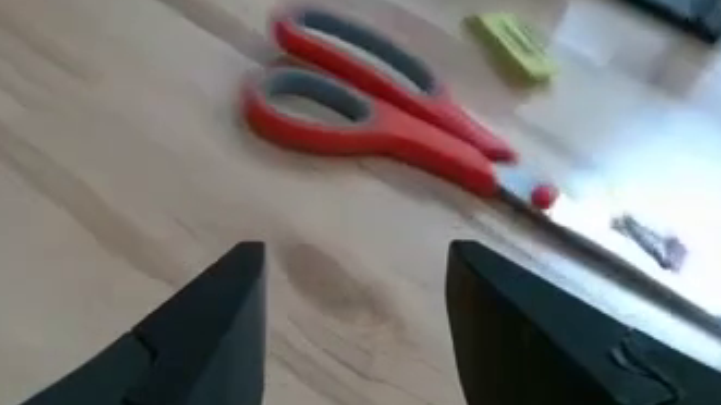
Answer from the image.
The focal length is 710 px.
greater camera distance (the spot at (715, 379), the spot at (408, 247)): spot at (408, 247)
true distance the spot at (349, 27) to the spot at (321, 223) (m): 0.094
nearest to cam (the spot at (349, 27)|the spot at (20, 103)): spot at (20, 103)
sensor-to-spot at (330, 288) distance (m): 0.197
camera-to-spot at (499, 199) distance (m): 0.243
